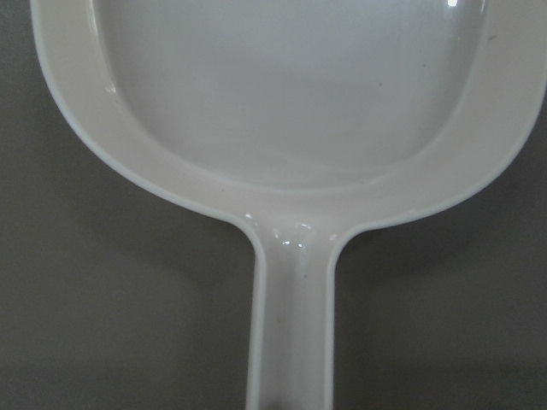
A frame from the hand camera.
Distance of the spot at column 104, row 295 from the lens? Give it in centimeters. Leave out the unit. 21.0
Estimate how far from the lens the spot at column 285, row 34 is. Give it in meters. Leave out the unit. 0.206
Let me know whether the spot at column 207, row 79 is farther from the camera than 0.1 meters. yes
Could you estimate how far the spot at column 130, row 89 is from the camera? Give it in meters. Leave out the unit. 0.200
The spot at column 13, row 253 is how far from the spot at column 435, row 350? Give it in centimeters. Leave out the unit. 23.7
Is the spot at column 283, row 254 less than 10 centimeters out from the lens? no
